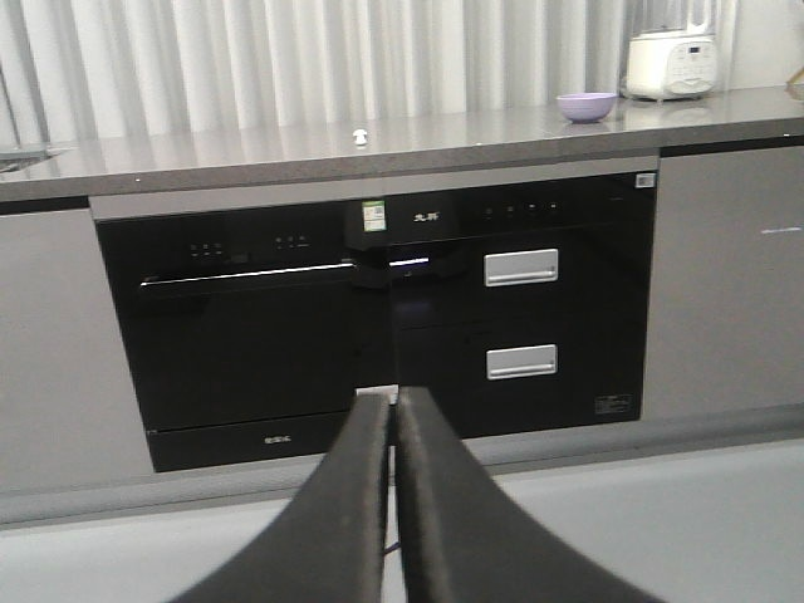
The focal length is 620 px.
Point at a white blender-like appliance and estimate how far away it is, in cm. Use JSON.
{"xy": [672, 52], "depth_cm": 164.6}
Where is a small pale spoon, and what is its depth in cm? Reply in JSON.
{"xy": [361, 133], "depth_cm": 146.9}
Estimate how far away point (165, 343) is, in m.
1.350
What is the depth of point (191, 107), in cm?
181.8
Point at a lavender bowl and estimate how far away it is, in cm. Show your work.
Location: (587, 106)
Edge pixels: (559, 108), (612, 108)
Size in the image = 612 - 559 = 53 px
Actual size ≈ 11.4 cm
Distance from the camera = focal length × actual size / size in the image = 620 × 11.4 / 53 = 133.4 cm
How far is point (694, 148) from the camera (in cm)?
131.5
